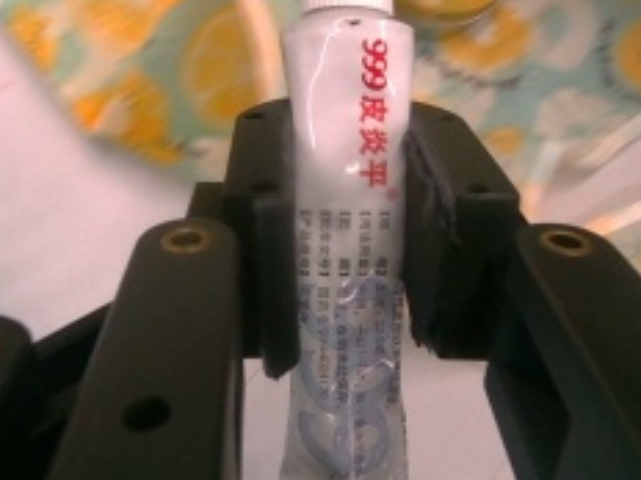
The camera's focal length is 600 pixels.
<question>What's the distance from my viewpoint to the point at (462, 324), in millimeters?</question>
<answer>~85 millimeters</answer>
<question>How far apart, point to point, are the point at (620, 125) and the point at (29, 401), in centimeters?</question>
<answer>~28 centimeters</answer>
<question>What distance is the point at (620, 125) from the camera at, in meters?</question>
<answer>~0.28 meters</answer>
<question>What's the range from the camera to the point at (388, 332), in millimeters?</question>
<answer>~92 millimeters</answer>
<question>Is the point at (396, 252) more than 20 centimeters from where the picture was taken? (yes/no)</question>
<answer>no</answer>
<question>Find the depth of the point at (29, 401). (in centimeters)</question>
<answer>~6 centimeters</answer>
